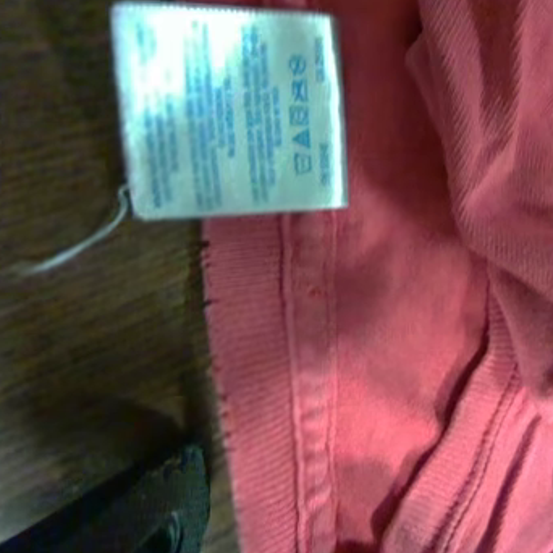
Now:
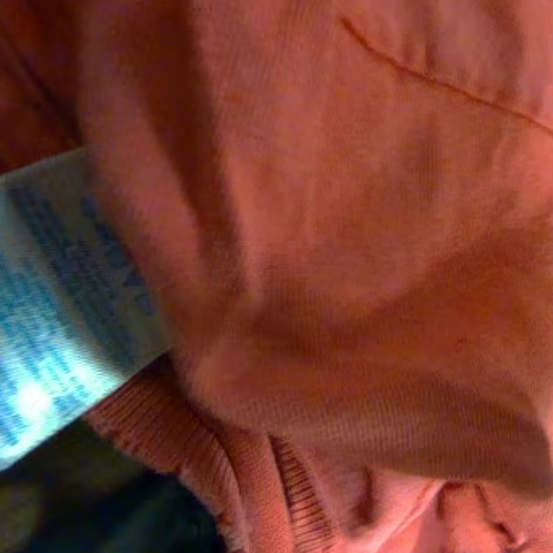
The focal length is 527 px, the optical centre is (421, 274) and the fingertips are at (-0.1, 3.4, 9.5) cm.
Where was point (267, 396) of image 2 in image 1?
[514, 234]
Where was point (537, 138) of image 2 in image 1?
out of view
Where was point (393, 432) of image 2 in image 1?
out of view
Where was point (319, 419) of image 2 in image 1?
out of view
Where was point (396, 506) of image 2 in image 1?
out of view
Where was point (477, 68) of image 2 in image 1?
out of view
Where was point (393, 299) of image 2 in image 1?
out of view
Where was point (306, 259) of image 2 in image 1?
[551, 134]
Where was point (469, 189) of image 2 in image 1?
out of view
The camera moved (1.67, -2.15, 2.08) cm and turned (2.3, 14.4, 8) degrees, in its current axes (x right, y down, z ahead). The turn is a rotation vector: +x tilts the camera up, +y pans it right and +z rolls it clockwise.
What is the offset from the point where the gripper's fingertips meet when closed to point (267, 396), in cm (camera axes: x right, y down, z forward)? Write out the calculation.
In image 1: (514, 234)
Lens distortion: small
Without the rotation = (514, 234) rotated by (-2.3, -14.4, -8) degrees = (376, 252)
Disparity in y = 252 - 396 = -144 px
Pixels from centre = 252 - 274 = -22 px
Depth = (focal length × move down - pixels from centre × move ahead) / disparity = (527 × (-2.15) - (-22) × 2.08) / (-144) = (-1133.05 - (-45.76)) / (-144) = -1087.29 / (-144) = 7.6 cm
Right of the camera = (x - centre x) × depth / focal length = (267 - 421) × 7.6 / 527 = -2.2 cm
Down from the camera = (y - centre y) × depth / focal length = (396 - 274) × 7.6 / 527 = 1.8 cm
Offset = (right, down, depth) - fingertips = (-2.2, 1.8, 7.6) - (-0.1, 3.4, 9.5) = (-2.1, -1.6, -1.9) cm
Between the fingers? no
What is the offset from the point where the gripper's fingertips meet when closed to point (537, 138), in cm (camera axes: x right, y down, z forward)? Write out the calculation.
In image 1: out of view, so can't triangulate
Estimated depth ≈ 12.6 cm
Right of the camera = (x - centre x) × depth / focal length = (537 - 421) × 12.6 / 527 = 2.8 cm
Down from the camera = (y - centre y) × depth / focal length = (138 - 274) × 12.6 / 527 = -3.3 cm
Offset = (right, down, depth) - fingertips = (2.8, -3.3, 12.6) - (-0.1, 3.4, 9.5) = (2.9, -6.7, 3.1) cm
Between the fingers? no
